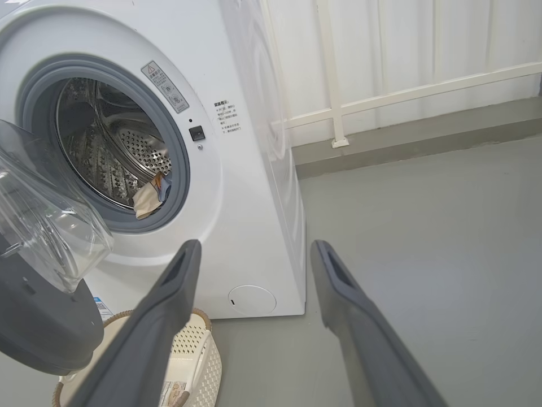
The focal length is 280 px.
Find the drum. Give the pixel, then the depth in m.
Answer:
[135,152], 0.739 m

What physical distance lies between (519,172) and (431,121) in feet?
1.336

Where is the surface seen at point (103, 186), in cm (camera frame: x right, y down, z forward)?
(-38.7, -4.0, 59.9)

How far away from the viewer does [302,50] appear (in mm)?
1039

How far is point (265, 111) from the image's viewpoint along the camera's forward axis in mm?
486

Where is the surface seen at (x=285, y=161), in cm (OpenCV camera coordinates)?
(3.3, -9.4, 63.1)

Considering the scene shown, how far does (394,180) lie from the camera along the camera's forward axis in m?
1.022

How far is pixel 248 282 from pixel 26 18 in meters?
0.556

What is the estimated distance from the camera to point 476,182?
900 millimetres

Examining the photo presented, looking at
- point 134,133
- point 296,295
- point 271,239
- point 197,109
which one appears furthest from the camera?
point 134,133

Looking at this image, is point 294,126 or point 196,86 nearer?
point 196,86

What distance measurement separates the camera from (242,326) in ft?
2.033

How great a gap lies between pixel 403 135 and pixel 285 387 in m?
1.017

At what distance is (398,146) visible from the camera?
1087mm

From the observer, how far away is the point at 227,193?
1.459 feet

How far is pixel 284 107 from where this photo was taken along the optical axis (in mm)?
1135

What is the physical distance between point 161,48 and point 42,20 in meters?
0.186

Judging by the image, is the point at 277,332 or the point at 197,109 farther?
the point at 277,332
